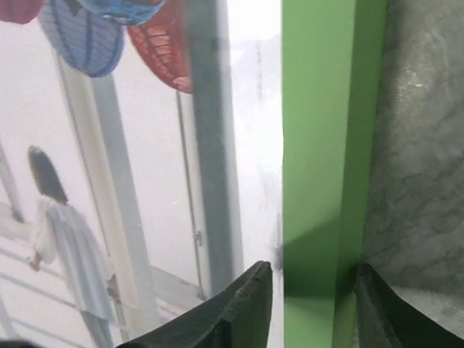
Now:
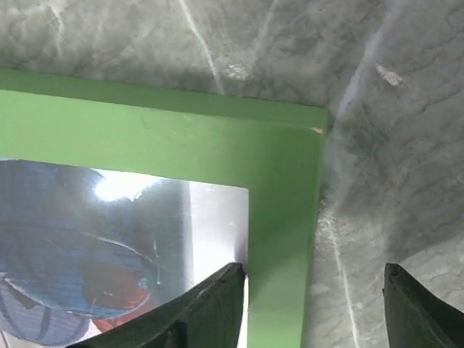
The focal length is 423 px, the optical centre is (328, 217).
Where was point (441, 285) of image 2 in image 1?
[414, 190]
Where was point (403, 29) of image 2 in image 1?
out of view
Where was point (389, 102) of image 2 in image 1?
out of view
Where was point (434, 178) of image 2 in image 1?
[405, 31]
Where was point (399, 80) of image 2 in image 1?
out of view
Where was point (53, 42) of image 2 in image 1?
out of view
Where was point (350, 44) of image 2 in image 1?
out of view
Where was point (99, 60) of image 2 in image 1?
out of view
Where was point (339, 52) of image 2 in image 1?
out of view
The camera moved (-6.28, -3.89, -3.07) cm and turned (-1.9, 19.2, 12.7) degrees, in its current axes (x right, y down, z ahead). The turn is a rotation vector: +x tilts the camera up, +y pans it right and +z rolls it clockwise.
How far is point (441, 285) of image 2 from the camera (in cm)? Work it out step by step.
Same point in image 1: (414, 190)
Lens distortion: small
Corrected for the turn = (414, 190) rotated by (1.9, -19.2, -12.7) degrees = (262, 174)
Disparity in x = 262 - 441 = -179 px
Pixels from centre = 262 - 328 = -66 px
Depth = (focal length × move right - pixels from centre × move ahead) / disparity = (423 × (-6.28) - (-66) × (-3.07)) / (-179) = (-2656.44 - 202.62) / (-179) = -2859.06 / (-179) = 16.0 cm
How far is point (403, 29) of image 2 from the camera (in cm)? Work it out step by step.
Same point in image 1: out of view, so can't triangulate
Depth ≈ 11.6 cm
